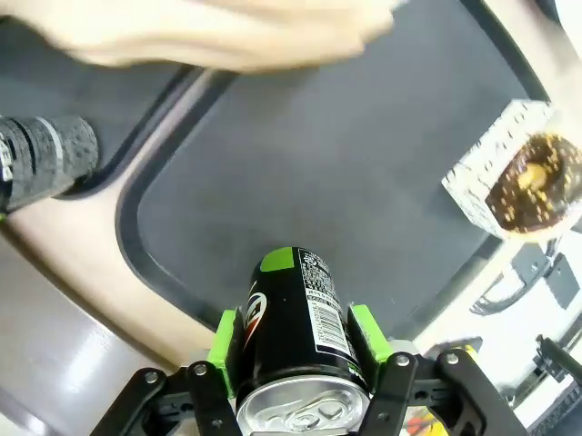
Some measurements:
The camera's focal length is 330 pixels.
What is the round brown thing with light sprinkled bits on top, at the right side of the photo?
A chocolate-topped donut
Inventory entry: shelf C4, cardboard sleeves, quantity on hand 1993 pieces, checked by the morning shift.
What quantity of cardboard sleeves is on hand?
1993 pieces
From where this photo was taken, how far away is the spot at pixel [299, 423]? Tell me briefly.
The camera is 3.9 inches from the spot at pixel [299, 423].
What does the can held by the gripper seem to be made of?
It seems to be made of metal.
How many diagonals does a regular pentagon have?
Five
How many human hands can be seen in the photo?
One
Ranking the spot at pixel [141, 133] and the spot at pixel [205, 282] by distance from the camera, which comes out farther? Tell me briefly.
Probably the spot at pixel [205, 282].
In this picture, how far from the camera is the can near [296, 322]? Tell me briefly.
Close to 4.7 inches.
Looking at this photo, what's the depth of the spot at pixel [246, 74]? Tell me briefly.
I'd estimate 7.8 inches.
